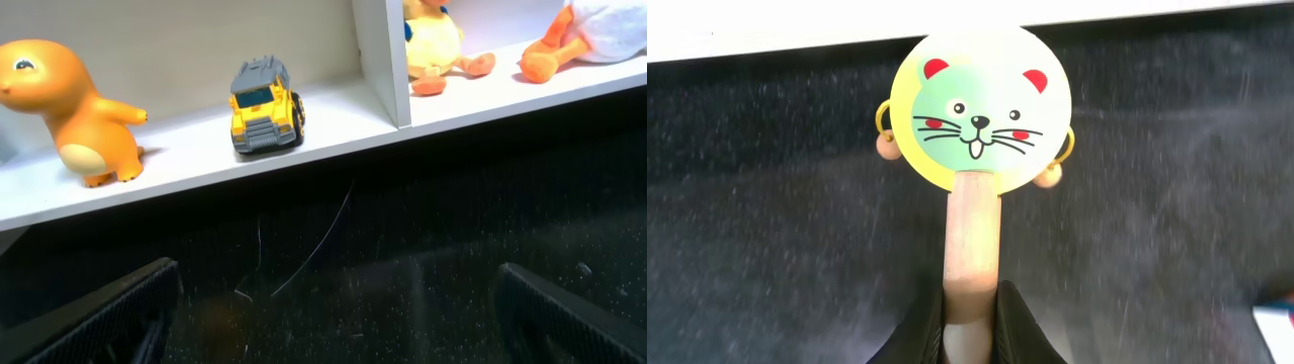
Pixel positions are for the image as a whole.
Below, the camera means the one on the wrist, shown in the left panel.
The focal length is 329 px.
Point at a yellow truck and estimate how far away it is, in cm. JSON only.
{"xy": [265, 105], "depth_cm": 28.9}
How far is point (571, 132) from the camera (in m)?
0.395
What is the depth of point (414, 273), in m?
0.276
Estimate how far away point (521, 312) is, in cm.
8.2
